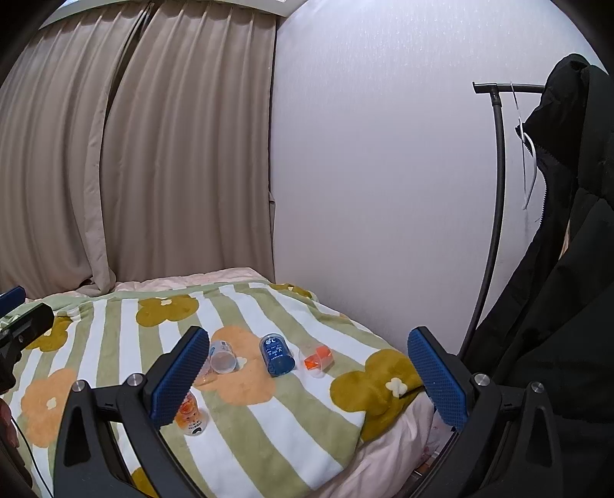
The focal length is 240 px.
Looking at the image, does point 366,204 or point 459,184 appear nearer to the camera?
point 459,184

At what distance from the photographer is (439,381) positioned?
0.247 feet

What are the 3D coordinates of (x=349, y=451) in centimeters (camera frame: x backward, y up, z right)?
(-29.9, -32.9, 7.2)

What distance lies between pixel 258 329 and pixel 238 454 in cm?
38.3

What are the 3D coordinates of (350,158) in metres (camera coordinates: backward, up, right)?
(-0.796, 0.368, 0.157)

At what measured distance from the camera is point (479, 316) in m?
0.35

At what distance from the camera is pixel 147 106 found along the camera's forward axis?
79.3 cm

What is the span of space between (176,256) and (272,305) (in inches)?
28.31

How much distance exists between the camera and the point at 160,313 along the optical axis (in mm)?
639

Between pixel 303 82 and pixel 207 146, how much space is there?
584 millimetres

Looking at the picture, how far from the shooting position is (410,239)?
673 mm

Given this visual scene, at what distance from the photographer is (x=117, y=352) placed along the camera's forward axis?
44.4cm

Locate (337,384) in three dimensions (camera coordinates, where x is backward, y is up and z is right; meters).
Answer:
(-0.450, -0.269, 0.063)

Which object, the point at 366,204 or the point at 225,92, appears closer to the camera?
the point at 366,204

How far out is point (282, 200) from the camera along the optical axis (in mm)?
1208

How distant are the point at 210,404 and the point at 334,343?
349 millimetres

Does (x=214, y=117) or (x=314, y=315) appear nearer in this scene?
(x=314, y=315)

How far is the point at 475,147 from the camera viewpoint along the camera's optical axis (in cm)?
44.2

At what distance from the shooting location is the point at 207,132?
1020 millimetres

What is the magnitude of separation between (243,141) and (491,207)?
3.844 feet

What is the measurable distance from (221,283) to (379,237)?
607mm

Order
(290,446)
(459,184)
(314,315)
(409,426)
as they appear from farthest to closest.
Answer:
1. (314,315)
2. (459,184)
3. (409,426)
4. (290,446)

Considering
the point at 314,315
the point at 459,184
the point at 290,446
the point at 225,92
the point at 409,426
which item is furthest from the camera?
the point at 225,92
